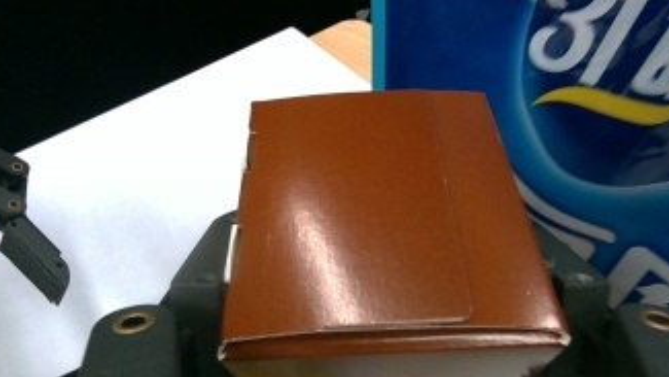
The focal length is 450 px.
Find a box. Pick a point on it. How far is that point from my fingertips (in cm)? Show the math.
Where the fingertips would meet: pixel (380, 254), depth: about 11.2 cm
Box: pixel (383, 229), depth: about 7.9 cm
Ahead = object depth - fingertip depth = 7.9 - 11.2 = -3.3 cm
Right of the fingertips: about -0.2 cm
Down from the fingertips: about -0.6 cm
Distance = sqrt(ahead^2 + right^2 + down^2) = sqrt((-3.3)^2 + (-0.2)^2 + (-0.6)^2) = 3.4 cm
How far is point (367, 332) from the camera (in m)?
0.069
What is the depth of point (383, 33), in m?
0.149
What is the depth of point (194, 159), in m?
0.396
